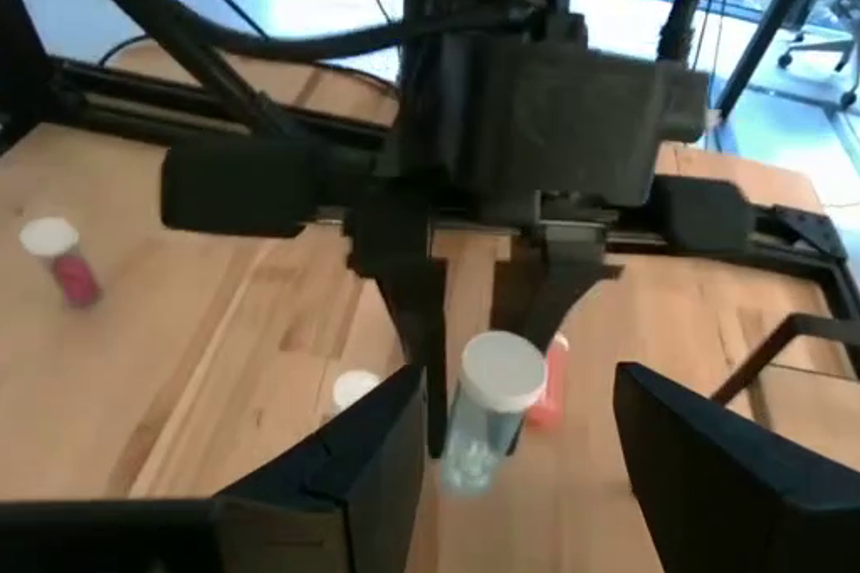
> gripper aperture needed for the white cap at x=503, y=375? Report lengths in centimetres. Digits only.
2.4
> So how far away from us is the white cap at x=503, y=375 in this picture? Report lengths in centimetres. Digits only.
14.8
